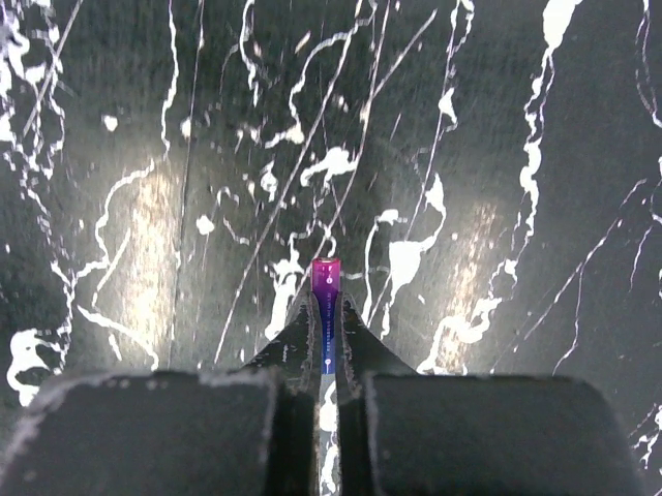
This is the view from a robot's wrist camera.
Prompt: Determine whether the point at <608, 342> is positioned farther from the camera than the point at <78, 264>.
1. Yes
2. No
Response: 1

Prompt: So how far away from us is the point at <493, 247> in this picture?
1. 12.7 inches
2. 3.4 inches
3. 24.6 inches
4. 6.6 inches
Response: 4

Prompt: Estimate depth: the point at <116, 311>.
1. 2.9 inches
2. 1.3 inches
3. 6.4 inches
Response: 3

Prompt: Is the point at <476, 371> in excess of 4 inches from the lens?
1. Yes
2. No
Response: 1

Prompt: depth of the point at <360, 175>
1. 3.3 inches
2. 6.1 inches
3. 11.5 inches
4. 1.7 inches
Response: 2

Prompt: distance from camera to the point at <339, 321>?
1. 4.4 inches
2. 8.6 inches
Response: 1

